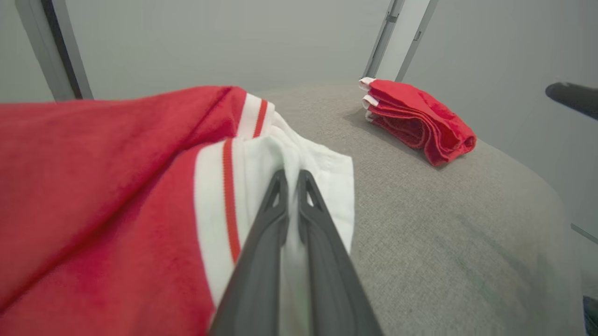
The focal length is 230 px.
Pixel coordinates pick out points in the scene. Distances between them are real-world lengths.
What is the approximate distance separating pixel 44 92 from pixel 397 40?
1.158 meters

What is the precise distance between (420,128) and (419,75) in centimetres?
80.7

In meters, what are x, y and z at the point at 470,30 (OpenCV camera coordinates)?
(0.565, -0.429, 0.723)

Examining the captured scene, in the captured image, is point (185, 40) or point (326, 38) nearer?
point (185, 40)

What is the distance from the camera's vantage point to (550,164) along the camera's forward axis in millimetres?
652

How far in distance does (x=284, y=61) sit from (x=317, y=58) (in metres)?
0.150

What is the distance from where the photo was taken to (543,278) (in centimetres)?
20.5

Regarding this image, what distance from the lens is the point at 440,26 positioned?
821 mm

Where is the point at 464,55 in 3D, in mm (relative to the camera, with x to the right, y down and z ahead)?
(571, -364, 766)

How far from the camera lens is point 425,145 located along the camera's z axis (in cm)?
29.0

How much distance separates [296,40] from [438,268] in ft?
2.362

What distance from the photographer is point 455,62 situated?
80.5 centimetres

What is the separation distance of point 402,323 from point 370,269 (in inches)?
1.46

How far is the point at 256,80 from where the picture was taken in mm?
710

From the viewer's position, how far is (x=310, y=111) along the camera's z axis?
359mm

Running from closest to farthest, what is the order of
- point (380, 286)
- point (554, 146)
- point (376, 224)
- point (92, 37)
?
point (380, 286) → point (376, 224) → point (92, 37) → point (554, 146)

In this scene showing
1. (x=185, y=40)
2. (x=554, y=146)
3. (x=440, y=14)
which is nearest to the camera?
(x=185, y=40)

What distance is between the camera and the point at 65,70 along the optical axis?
41.6cm

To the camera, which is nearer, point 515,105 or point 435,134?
point 435,134

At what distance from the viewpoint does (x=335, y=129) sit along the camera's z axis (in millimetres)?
322

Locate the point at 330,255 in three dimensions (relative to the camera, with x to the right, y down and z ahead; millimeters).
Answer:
(9, 27, 65)

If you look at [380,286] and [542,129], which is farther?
[542,129]

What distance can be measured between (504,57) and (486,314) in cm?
82.1
